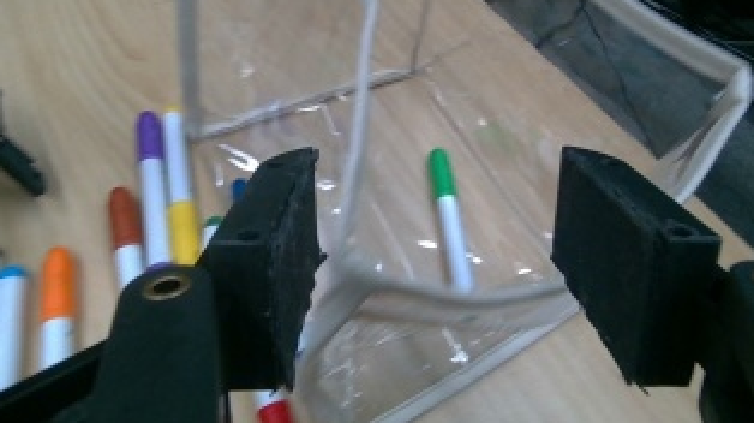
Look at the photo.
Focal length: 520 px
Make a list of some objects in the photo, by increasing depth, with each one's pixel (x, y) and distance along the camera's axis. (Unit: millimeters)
- orange marker: [58, 301]; 290 mm
- yellow marker: [186, 239]; 325 mm
- orange marker: [123, 210]; 329 mm
- purple marker: [150, 135]; 367 mm
- green marker: [440, 169]; 394 mm

